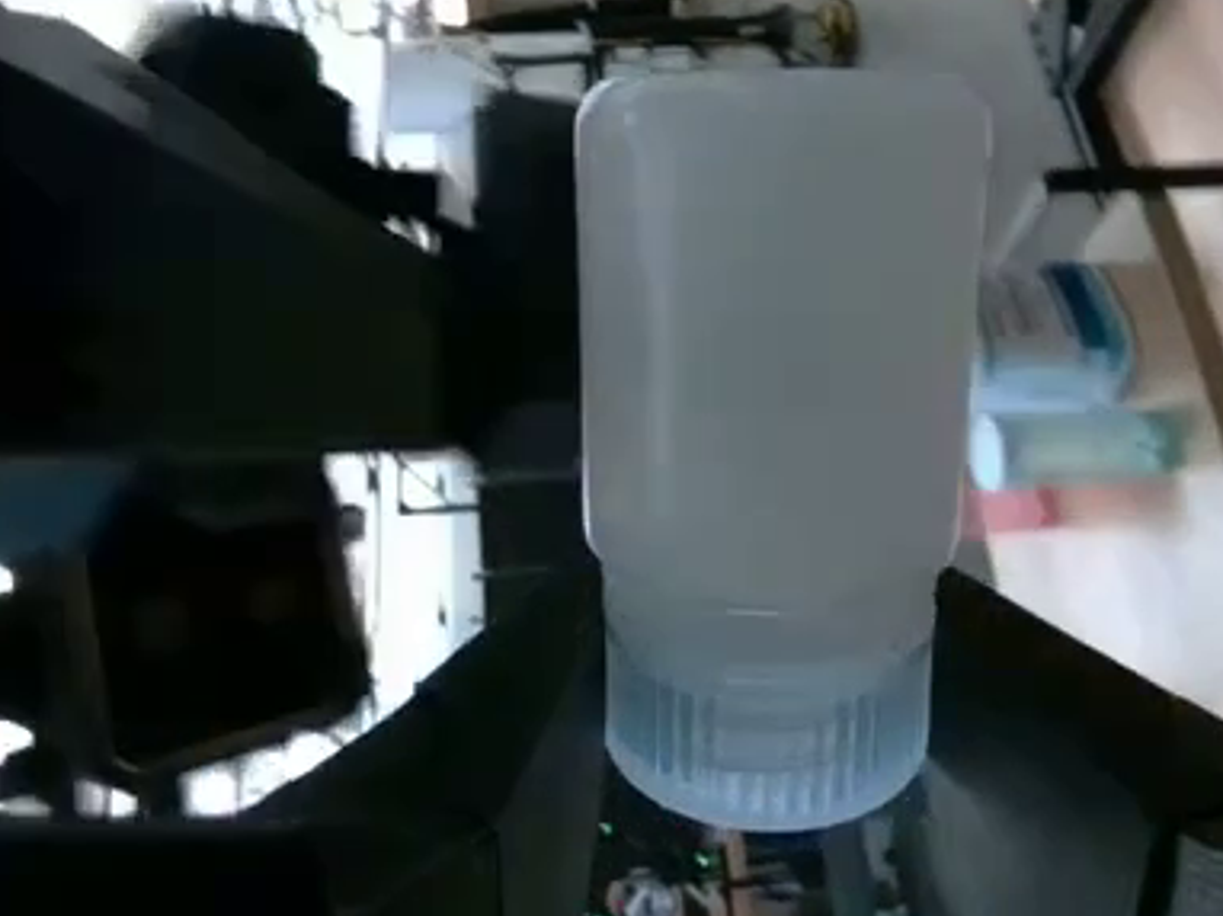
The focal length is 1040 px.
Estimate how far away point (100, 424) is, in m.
0.11
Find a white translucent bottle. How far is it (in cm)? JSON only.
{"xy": [779, 184], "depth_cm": 8.5}
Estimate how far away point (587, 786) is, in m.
0.09
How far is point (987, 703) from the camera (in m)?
0.08
